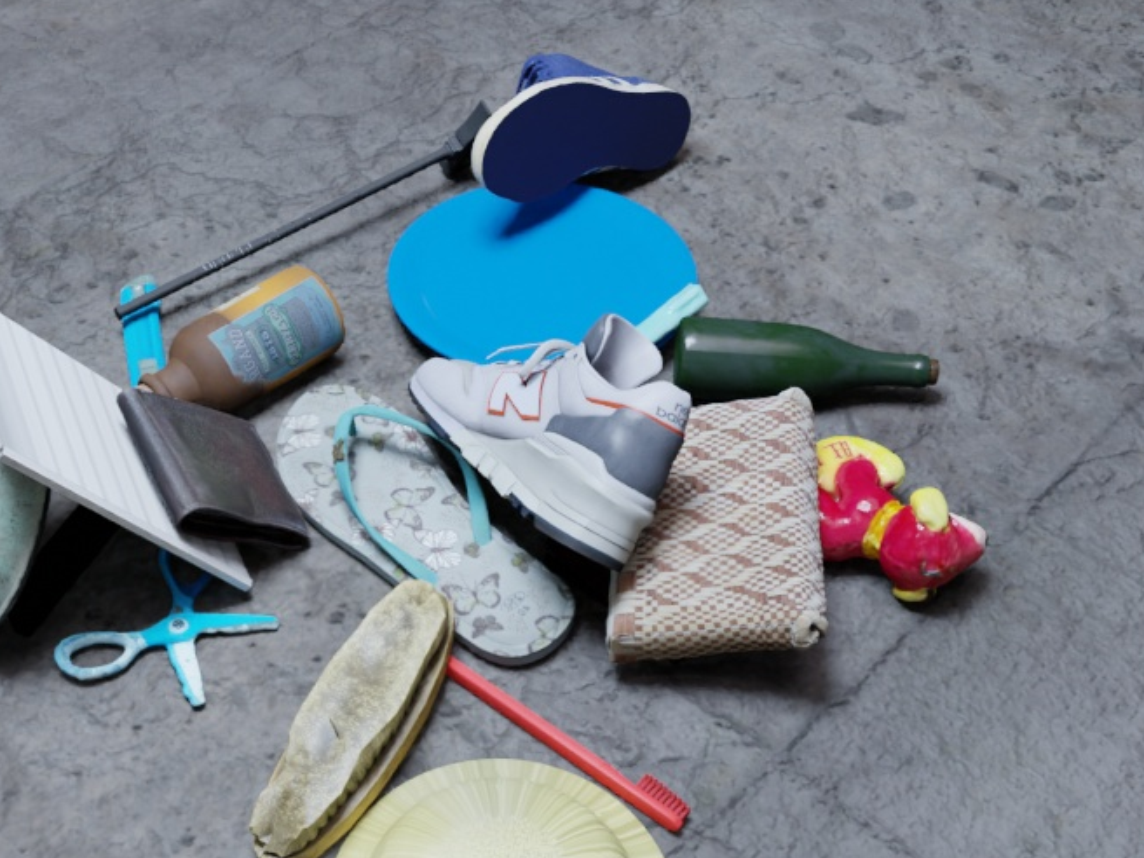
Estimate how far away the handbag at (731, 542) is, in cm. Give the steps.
Opposite edges: (715, 404), (715, 655)
True size across the line of sight: about 15.1 cm
Size in the image = 655 - 404 = 251 px
Focal length: about 1600 px
Depth = focal length * true size / size in the image = 1600 * 15.1 / 251 = 96.3 cm
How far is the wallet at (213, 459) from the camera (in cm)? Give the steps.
Opposite edges: (119, 394), (307, 546)
True size across the line of sight: about 15.0 cm
Size in the image = sqrt((307 - 119)^2 + (546 - 394)^2) = 242 px
Depth = focal length * true size / size in the image = 1600 * 15.0 / 242 = 99.2 cm
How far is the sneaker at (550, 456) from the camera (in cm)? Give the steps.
Opposite edges: (425, 360), (627, 562)
True size across the line of sight: about 17.6 cm
Size in the image = sqrt((627 - 425)^2 + (562 - 360)^2) = 286 px
Depth = focal length * true size / size in the image = 1600 * 17.6 / 286 = 98.5 cm
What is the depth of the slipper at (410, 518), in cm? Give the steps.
Opposite edges: (284, 415), (567, 638)
True size across the line of sight: about 22.7 cm
Size in the image = sqrt((567 - 284)^2 + (638 - 415)^2) = 360 px
Depth = focal length * true size / size in the image = 1600 * 22.7 / 360 = 100.9 cm
